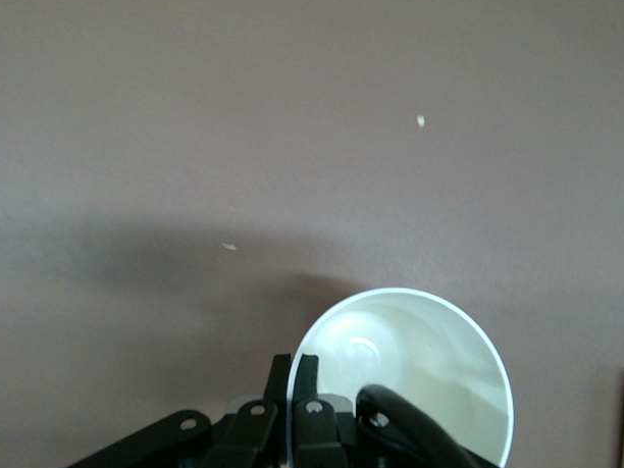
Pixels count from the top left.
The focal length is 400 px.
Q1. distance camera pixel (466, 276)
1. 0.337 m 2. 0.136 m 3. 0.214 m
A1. 3. 0.214 m

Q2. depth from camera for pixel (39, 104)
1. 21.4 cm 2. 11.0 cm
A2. 1. 21.4 cm

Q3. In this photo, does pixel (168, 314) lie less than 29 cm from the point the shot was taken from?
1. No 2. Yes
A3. 2. Yes

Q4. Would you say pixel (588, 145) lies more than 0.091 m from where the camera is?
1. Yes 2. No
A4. 1. Yes

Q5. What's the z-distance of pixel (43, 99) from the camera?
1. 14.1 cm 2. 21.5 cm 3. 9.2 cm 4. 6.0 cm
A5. 2. 21.5 cm

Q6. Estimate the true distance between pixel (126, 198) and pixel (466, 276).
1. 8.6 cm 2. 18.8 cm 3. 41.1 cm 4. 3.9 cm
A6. 2. 18.8 cm

